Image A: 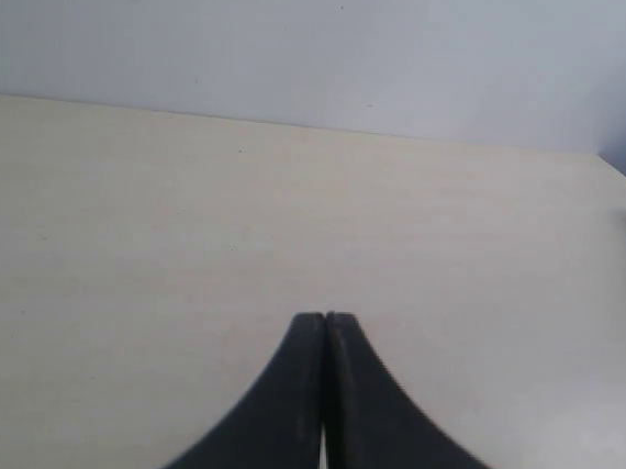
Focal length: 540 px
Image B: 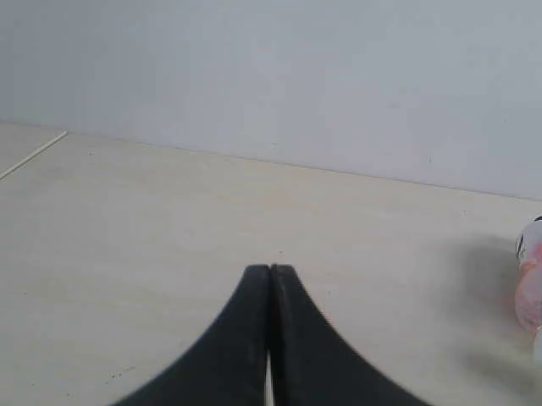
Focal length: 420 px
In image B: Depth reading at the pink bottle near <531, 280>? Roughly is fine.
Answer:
approx. 41 cm
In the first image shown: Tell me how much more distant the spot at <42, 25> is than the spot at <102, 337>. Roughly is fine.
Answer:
approx. 16 cm
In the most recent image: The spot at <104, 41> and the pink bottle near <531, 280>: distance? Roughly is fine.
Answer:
approx. 63 cm
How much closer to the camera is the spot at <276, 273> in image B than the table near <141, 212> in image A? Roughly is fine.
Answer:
38 cm
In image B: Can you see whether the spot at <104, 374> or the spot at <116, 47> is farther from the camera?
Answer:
the spot at <116, 47>
